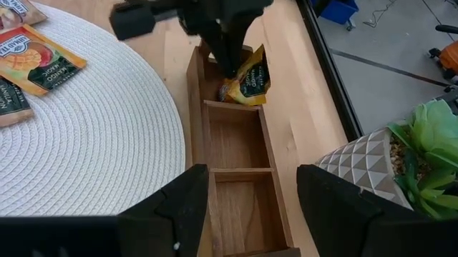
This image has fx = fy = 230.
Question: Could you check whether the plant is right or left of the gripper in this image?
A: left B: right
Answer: B

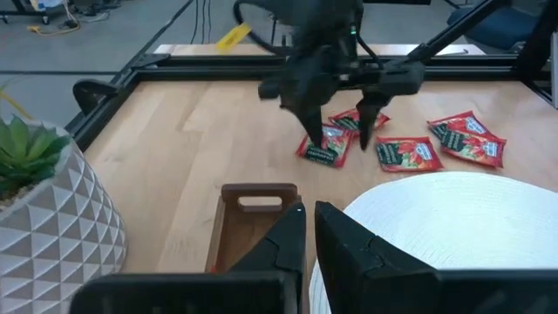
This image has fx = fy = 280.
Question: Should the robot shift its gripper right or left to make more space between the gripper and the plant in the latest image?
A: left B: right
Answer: B

